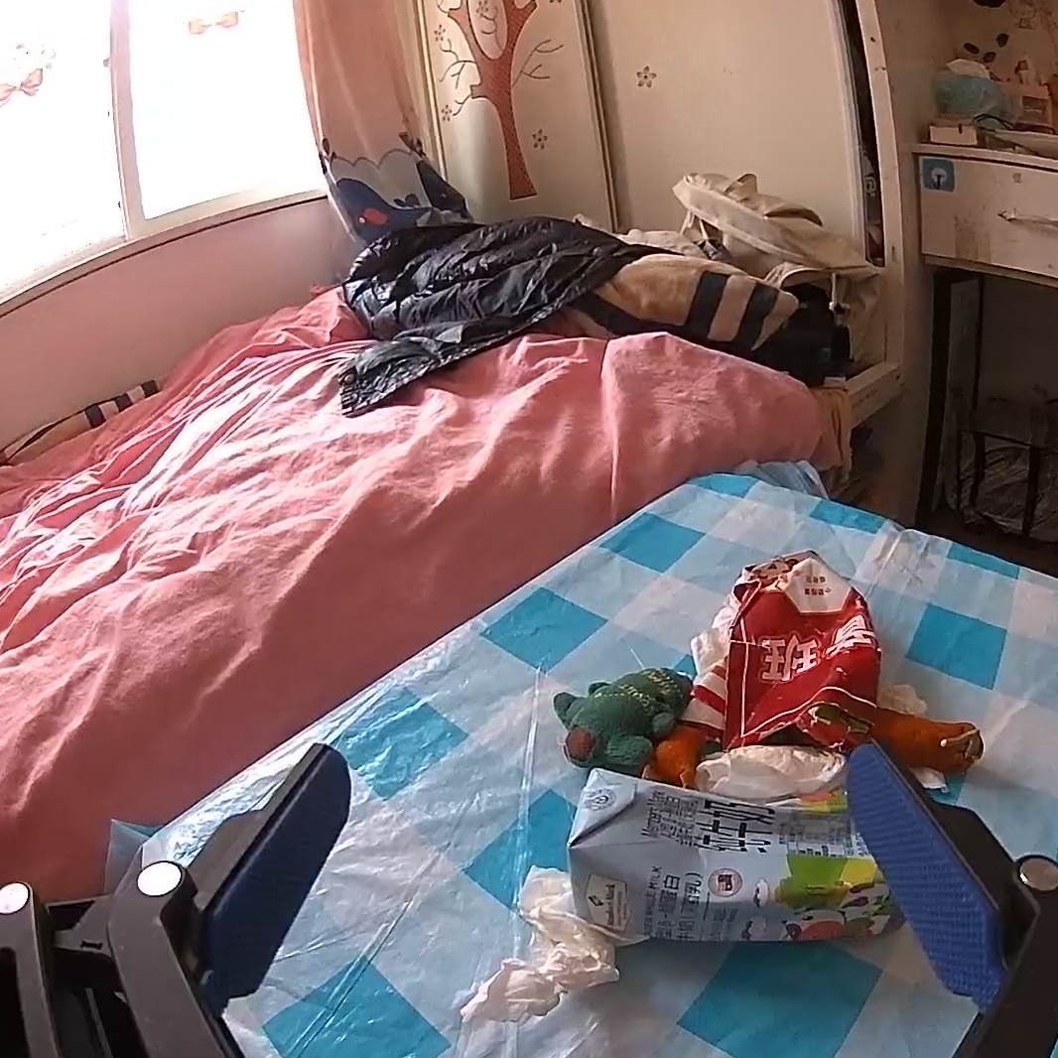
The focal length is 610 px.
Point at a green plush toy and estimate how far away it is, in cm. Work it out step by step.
Position in the image: (626, 709)
Edge pixels: (565, 742), (684, 710)
Size in the image = √((684 - 565)² + (742 - 710)²) = 123 px
Physical size ≈ 5.7 cm
Distance from the camera = focal length × physical size / size in the image = 610 × 5.7 / 123 = 28.3 cm
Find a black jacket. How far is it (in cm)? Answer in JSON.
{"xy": [477, 282], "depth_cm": 76.9}
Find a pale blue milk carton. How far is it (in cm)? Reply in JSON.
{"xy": [726, 867], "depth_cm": 18.2}
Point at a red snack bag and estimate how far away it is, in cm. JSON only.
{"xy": [795, 669], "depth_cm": 29.5}
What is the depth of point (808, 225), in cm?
80.2
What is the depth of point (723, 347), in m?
0.70
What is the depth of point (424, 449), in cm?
49.1
